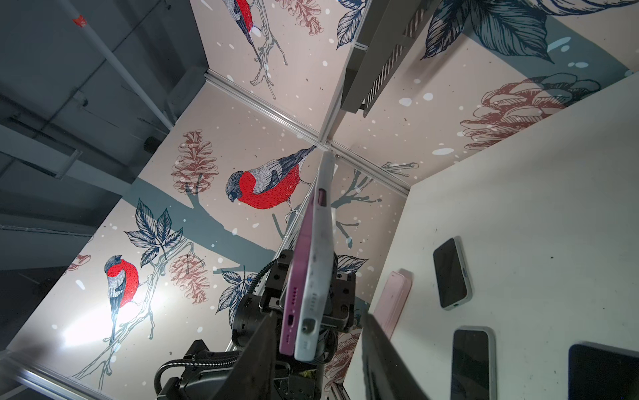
in-plane offset from the gripper's centerline to the purple-edged phone at pixel (303, 246): left: 7 mm and up: 24 mm
the purple-edged phone at pixel (303, 246) depth along approach from the fingertips: 19 mm
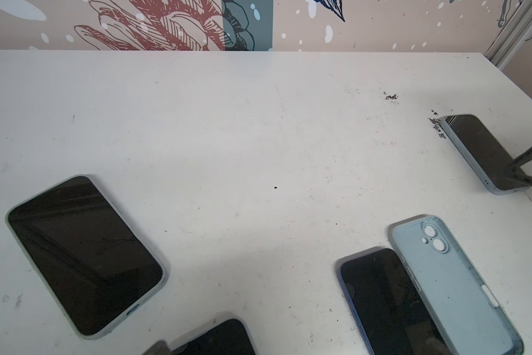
the phone at pixel (101, 271) depth along approach from the fingertips: 110 mm
